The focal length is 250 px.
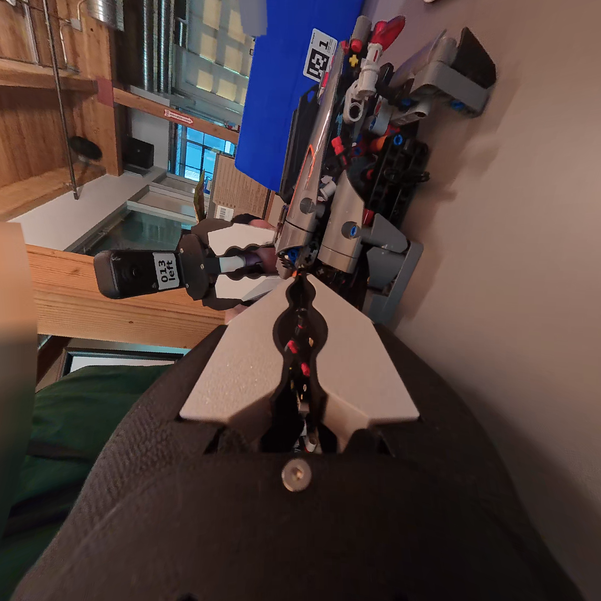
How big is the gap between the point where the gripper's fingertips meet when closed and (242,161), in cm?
25.0

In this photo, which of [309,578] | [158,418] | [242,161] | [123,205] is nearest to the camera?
[309,578]

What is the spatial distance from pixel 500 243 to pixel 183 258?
0.285 meters

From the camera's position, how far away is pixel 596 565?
0.200ft

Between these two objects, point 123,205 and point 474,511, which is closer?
point 474,511

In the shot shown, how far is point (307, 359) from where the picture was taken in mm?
170

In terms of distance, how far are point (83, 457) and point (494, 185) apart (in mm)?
400

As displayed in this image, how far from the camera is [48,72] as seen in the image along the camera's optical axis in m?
3.012

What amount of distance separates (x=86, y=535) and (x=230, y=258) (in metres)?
0.257

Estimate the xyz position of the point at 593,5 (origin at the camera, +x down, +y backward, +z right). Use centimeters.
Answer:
(-9.4, -8.0, 9.3)

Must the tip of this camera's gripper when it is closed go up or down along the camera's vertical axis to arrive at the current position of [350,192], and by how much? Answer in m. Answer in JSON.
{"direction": "up", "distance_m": 0.037}

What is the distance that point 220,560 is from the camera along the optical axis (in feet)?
0.129

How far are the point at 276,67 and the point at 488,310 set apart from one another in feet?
1.111

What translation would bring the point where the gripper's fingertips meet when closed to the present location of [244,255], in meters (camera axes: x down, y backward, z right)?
(-0.037, -0.135, -0.064)

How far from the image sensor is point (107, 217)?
3.455 m

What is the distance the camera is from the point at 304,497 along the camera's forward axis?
4.6 cm

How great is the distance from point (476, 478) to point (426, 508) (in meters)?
0.016

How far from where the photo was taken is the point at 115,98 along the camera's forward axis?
3.906m

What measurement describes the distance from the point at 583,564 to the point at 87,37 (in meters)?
5.887

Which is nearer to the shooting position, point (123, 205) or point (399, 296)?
point (399, 296)

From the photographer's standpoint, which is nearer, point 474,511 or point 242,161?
point 474,511

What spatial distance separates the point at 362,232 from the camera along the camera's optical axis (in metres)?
0.123

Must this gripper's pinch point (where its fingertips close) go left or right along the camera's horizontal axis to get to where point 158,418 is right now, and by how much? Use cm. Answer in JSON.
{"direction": "left", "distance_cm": 3.6}

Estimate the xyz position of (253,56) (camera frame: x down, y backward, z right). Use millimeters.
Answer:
(-262, -270, -51)

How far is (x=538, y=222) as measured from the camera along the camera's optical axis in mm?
85

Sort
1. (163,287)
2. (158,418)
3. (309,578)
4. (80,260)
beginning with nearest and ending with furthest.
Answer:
(309,578) < (158,418) < (163,287) < (80,260)

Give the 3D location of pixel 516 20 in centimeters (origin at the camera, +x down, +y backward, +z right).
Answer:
(-11.6, -10.5, 8.9)
